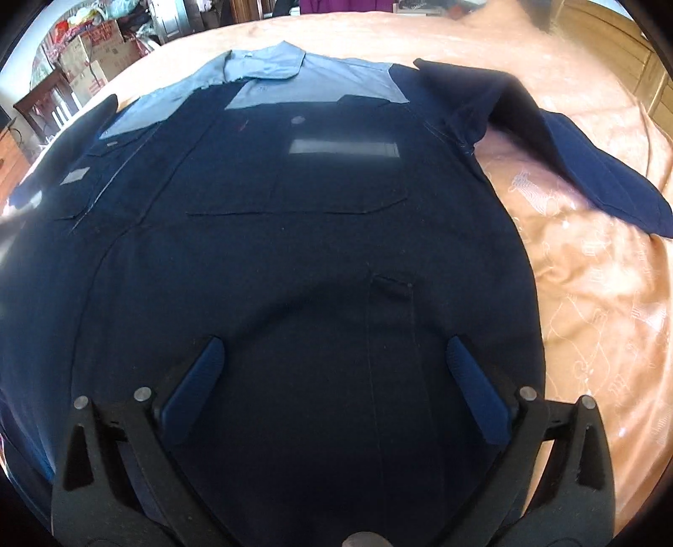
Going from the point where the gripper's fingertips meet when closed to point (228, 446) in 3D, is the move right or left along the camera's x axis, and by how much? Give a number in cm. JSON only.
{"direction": "left", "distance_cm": 4.5}

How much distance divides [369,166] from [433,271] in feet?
0.262

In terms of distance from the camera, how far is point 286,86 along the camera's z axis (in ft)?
0.759

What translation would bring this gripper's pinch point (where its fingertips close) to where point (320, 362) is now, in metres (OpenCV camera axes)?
(-0.006, 0.000, -0.029)

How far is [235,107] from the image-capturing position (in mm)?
213

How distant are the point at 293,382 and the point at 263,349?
19 millimetres

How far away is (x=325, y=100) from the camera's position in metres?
0.207

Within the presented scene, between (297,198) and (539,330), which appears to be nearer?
(539,330)

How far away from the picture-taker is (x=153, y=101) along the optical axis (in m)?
0.283

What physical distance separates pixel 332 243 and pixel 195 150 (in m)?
0.152

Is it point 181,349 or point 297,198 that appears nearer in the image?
point 181,349

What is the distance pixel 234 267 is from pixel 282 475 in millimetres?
98

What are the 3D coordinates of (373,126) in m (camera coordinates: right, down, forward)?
(0.032, -0.113, 0.182)

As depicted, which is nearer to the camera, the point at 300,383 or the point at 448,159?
the point at 300,383

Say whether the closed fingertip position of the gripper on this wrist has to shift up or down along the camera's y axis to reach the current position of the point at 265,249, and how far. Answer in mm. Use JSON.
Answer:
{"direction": "up", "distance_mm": 47}

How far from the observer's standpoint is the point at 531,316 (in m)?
0.103

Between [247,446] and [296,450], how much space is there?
21 millimetres

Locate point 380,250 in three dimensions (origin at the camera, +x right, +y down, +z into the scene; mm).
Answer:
(23, -10, 126)

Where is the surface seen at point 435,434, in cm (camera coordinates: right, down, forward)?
(4.3, 6.9, 8.8)

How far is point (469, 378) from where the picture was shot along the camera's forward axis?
8.2 centimetres

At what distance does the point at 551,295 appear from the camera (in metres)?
0.108

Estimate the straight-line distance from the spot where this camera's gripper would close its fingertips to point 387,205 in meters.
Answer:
0.079

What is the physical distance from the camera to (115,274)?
0.404ft

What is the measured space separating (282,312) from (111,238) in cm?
14.8

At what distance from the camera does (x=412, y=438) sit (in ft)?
0.291
